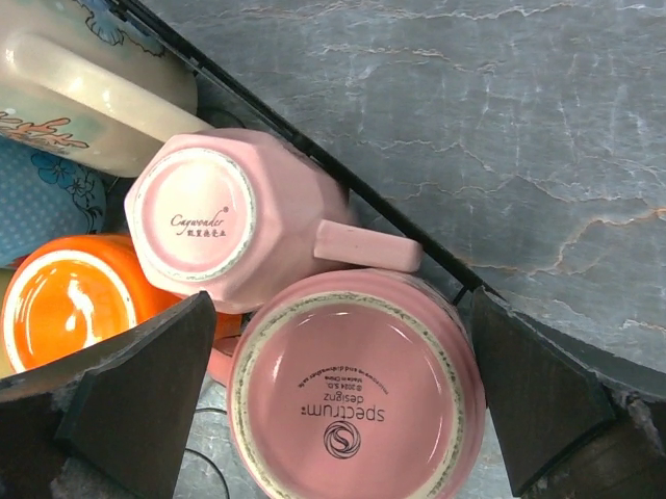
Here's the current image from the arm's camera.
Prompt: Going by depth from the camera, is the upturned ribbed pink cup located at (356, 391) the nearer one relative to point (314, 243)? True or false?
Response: true

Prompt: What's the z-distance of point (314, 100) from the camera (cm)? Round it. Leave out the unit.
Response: 29

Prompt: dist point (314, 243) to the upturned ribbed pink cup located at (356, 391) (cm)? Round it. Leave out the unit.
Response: 6

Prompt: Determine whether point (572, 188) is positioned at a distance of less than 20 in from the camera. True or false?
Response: true

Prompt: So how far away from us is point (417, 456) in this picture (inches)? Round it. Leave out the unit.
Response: 5

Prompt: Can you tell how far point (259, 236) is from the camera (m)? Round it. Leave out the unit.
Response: 0.16

